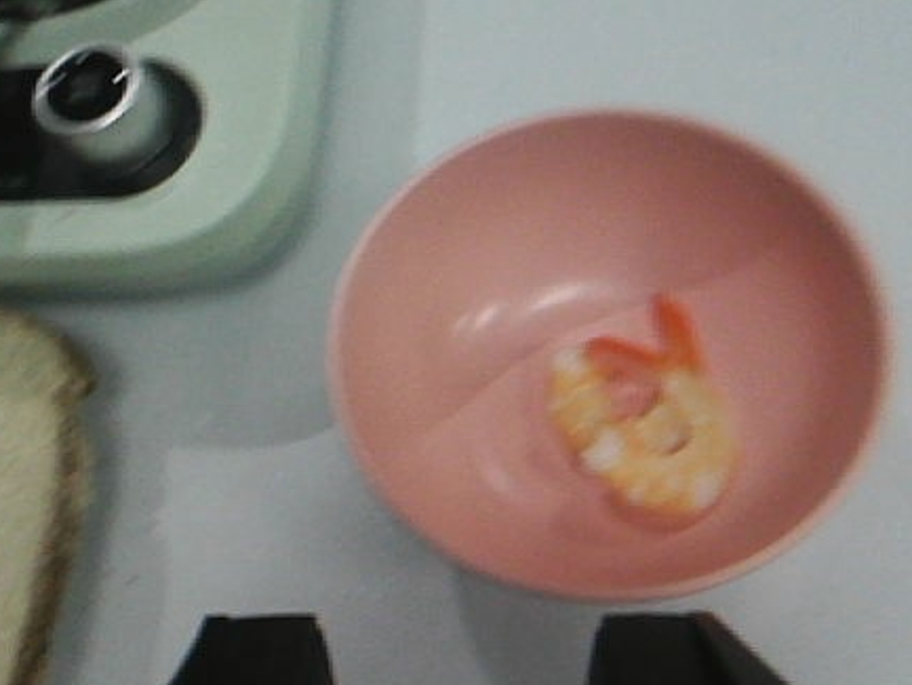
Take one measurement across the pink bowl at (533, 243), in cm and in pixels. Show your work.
Physical size ≈ 13.4 cm
Edge pixels: (329, 354), (887, 354)
Size in pixels = 887 - 329 = 558 px
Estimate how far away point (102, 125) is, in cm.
28.6
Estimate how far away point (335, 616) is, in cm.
30.1
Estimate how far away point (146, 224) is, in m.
0.294
